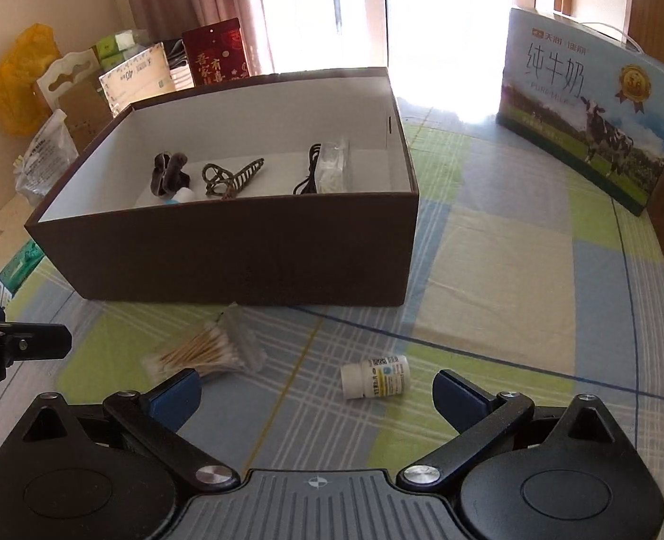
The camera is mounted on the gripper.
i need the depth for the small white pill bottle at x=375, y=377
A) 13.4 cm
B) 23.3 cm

B) 23.3 cm

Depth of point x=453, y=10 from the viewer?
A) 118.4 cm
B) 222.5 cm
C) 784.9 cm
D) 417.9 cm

A) 118.4 cm

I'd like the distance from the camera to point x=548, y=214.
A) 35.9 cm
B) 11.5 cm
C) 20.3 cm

A) 35.9 cm

